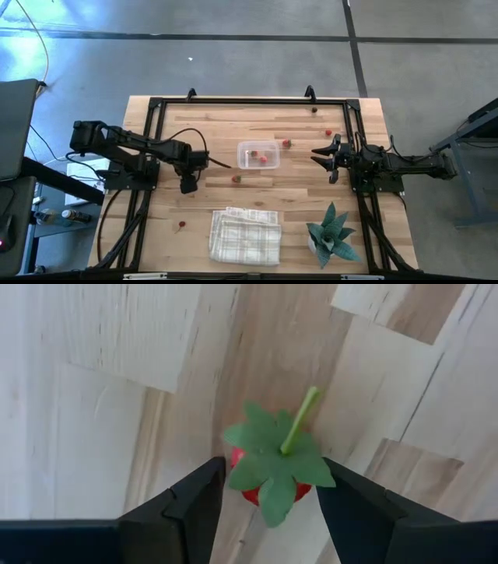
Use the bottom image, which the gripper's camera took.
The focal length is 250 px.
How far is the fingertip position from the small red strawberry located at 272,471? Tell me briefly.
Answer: Estimated at 2.3 cm.
